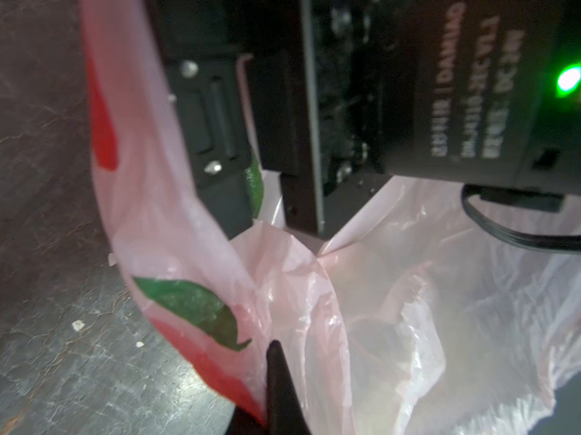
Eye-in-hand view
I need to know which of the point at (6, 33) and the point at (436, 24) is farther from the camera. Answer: The point at (6, 33)
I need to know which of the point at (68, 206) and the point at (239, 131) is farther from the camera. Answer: The point at (68, 206)
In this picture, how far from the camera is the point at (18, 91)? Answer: 14.9cm
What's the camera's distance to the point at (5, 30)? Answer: 14.7cm
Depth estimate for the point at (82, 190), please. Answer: 16.3cm
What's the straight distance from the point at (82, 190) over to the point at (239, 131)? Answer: 17.0cm
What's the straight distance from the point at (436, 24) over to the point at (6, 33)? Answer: 25.5cm
